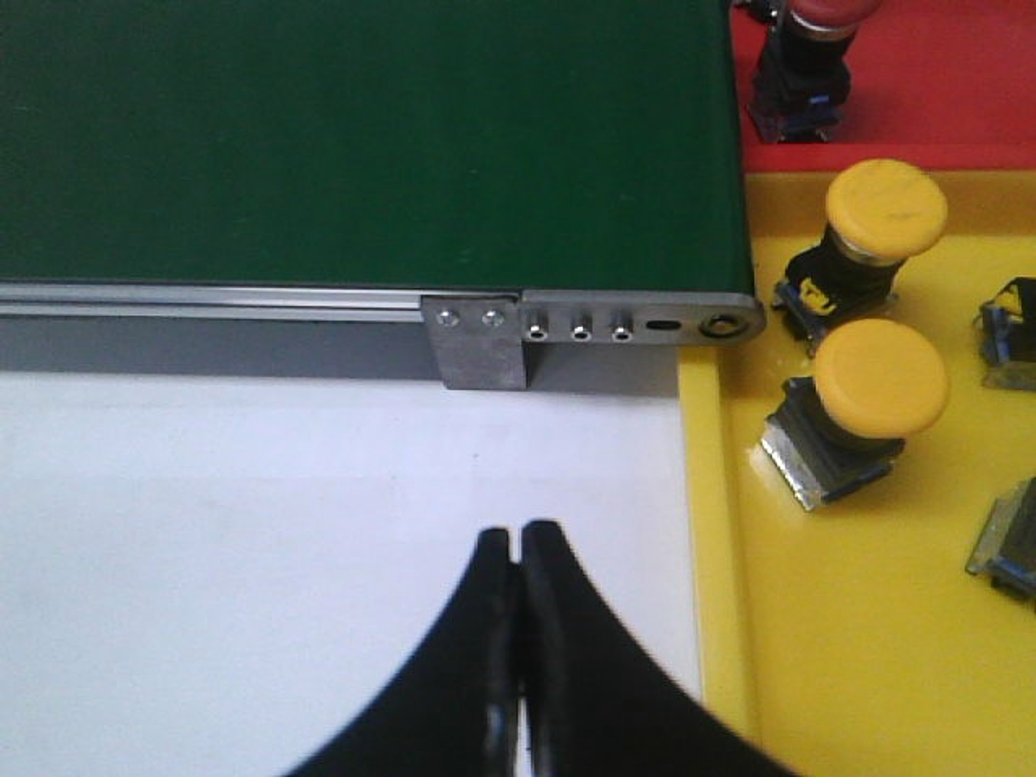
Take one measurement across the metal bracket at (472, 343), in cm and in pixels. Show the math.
Actual size ≈ 3.3 cm
Endpoints: (433, 343), (522, 343)
Size in pixels = 522 - 433 = 89 px
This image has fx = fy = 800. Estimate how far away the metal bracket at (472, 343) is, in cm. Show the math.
Depth = focal length × actual size / size in pixels = 800 × 3.3 / 89 = 29.7 cm
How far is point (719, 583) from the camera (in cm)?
26.4
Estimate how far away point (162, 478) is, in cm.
31.7
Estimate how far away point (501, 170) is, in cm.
28.8
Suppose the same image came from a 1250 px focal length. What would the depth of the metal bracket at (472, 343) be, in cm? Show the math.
Depth = focal length × actual size / size in pixels = 1250 × 3.3 / 89 = 46.3 cm
